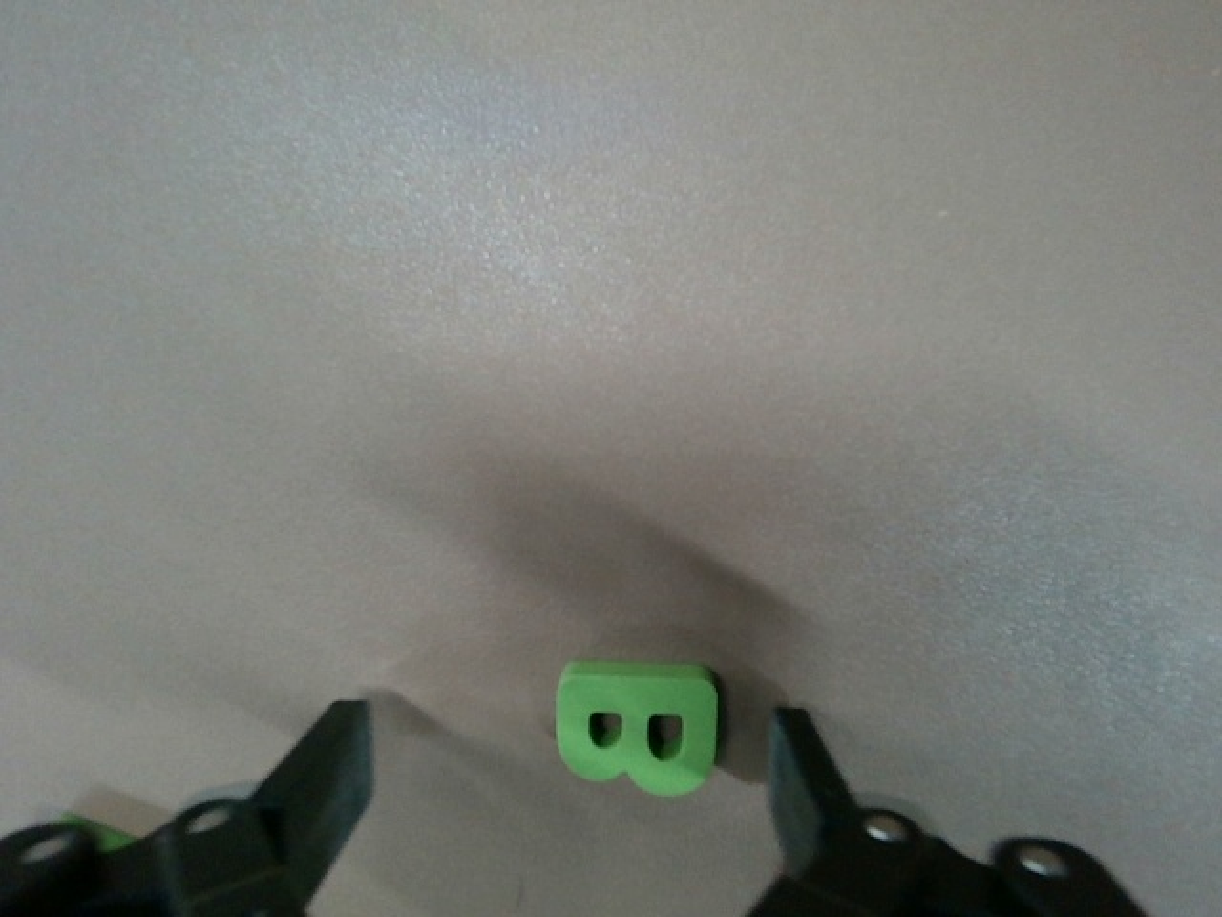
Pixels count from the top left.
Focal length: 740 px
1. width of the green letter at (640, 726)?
3.2 cm
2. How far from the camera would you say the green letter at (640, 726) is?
14.5 cm
